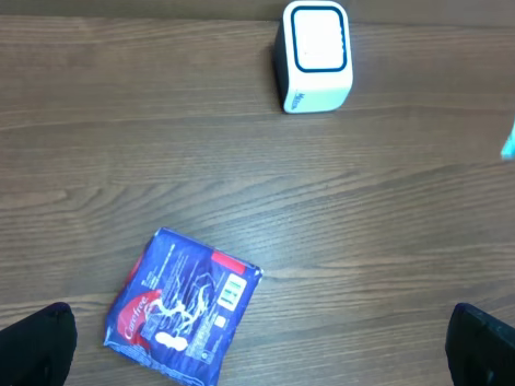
**Could you tell me the width of the purple packet, in millimeters? Digits only.**
116

**Depth estimate for the white barcode scanner, please. Report lengths in millimeters. Digits only.**
449

